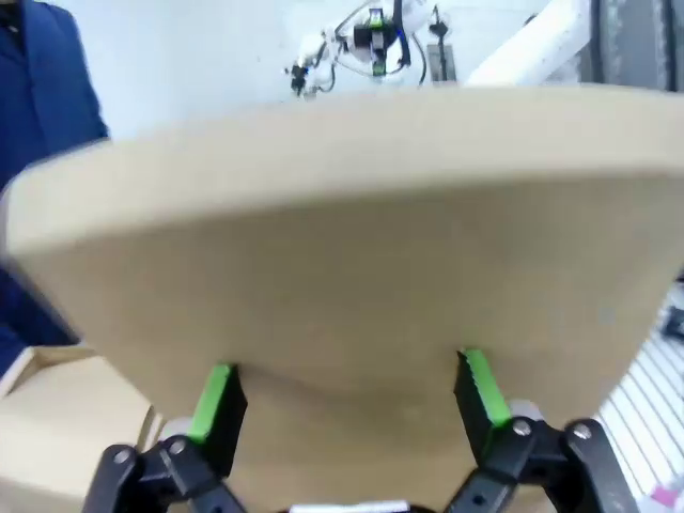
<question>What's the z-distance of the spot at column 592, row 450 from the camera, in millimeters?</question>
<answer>79 mm.</answer>
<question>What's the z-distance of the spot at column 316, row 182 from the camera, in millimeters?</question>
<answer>86 mm.</answer>
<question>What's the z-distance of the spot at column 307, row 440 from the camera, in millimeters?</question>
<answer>167 mm.</answer>
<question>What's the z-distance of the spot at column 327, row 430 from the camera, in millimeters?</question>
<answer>160 mm.</answer>
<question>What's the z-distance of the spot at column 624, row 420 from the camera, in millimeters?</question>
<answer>262 mm.</answer>
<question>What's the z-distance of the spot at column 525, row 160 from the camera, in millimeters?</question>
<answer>83 mm.</answer>
